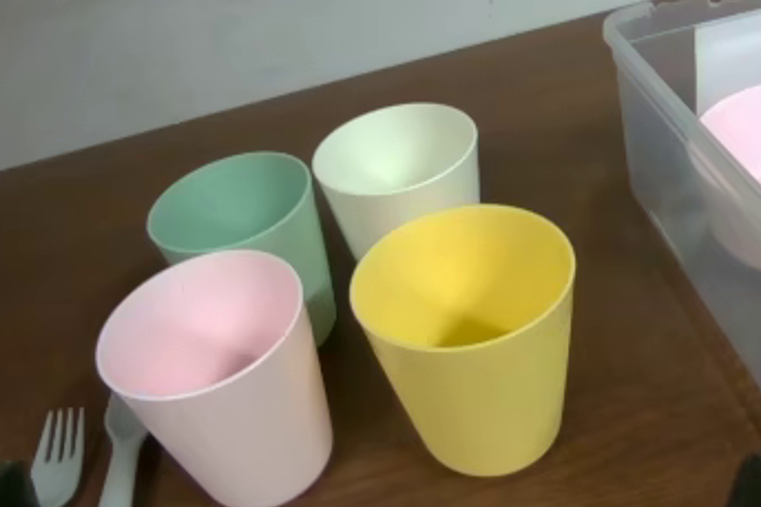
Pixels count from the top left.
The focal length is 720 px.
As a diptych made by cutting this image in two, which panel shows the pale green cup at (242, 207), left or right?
Left
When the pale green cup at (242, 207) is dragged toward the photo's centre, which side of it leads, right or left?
Right
